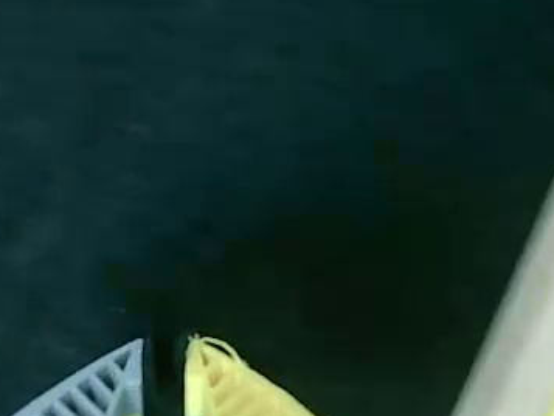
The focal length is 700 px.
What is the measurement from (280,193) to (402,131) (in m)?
0.02

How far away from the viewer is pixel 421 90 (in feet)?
0.35

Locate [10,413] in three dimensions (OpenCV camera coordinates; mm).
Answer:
(-46, 36, 116)

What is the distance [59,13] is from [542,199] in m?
0.08

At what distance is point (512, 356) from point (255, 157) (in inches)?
2.11

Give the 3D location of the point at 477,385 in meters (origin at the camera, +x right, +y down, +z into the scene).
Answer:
(0.034, 0.030, 0.125)

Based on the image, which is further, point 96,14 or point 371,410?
point 371,410

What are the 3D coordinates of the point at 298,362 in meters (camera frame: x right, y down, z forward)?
(0.004, 0.026, 0.120)

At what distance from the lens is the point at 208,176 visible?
0.11 meters

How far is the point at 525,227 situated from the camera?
11.7 cm

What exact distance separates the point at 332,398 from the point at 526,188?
46 mm

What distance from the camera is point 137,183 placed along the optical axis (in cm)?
10.6

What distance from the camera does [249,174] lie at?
108 mm

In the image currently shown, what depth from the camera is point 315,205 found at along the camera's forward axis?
11.1 centimetres

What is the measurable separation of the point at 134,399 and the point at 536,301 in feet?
0.22

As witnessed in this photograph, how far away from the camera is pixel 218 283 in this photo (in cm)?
11.3

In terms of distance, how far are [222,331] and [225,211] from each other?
21mm

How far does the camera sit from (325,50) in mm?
104

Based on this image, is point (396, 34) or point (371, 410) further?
point (371, 410)

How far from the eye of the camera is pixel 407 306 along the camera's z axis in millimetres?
119
